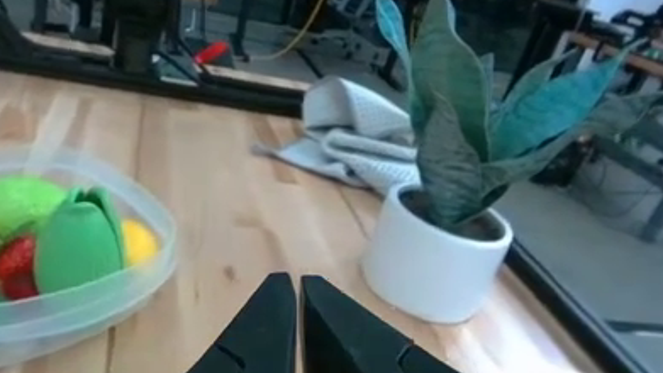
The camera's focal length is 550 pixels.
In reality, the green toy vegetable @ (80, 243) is 47 millimeters wide.
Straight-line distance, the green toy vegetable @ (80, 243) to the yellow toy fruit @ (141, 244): 54 millimeters.
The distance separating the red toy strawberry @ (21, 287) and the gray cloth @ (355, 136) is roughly 443 millimeters.
